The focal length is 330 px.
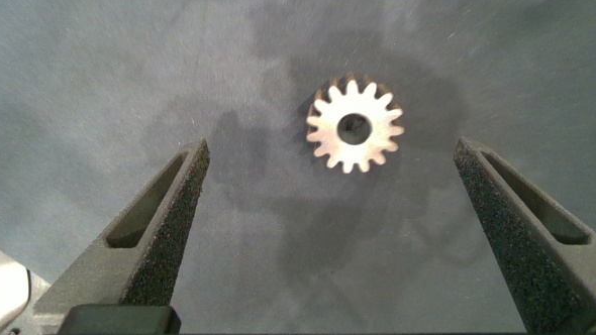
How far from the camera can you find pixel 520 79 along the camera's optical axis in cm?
14.8

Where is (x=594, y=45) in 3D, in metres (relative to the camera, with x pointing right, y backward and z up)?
(0.129, -0.140, 0.053)

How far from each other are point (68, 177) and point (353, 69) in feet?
0.57

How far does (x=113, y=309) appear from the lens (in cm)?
6.2

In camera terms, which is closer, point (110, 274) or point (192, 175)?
point (110, 274)

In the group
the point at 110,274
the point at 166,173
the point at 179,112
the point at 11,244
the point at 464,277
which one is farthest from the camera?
the point at 11,244

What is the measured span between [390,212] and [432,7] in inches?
4.12

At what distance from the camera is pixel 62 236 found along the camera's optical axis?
214 millimetres

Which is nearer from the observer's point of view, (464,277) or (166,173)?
(166,173)

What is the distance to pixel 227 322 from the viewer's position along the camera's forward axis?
0.23m

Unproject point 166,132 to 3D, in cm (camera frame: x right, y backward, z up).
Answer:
(-7.1, -17.6, 1.9)

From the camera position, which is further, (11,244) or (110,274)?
(11,244)

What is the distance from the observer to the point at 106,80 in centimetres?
16.8

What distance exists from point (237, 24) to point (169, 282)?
115mm

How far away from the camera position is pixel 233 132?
6.80 inches

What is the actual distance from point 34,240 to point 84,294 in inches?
7.92

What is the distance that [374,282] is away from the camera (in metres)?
0.20

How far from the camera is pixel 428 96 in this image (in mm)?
155

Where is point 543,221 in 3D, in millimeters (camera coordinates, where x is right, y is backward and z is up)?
(66, -87, -15)

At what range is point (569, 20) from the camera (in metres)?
0.14

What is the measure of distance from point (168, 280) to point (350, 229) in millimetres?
122

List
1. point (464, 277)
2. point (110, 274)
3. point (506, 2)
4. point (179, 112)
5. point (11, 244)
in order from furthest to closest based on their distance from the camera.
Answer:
point (11, 244) > point (464, 277) > point (179, 112) > point (506, 2) > point (110, 274)

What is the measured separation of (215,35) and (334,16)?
0.184 feet
